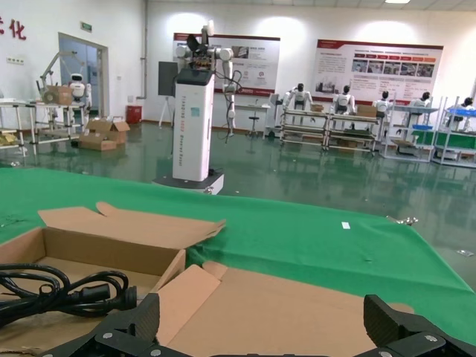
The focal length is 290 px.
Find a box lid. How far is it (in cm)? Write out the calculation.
Position in the image: (152, 230)
Opposite edges: (40, 211), (211, 236)
Apparent size = √((211 − 40)² + (236 − 211)²) = 173 px
Real size ≈ 32.3 cm
Distance = focal length × real size / apparent size = 290 × 32.3 / 173 = 54.1 cm
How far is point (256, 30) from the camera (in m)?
6.197
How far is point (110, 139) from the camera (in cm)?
499.8
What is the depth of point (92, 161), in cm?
403.6
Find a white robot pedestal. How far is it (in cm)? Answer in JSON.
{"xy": [190, 175], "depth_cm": 264.6}
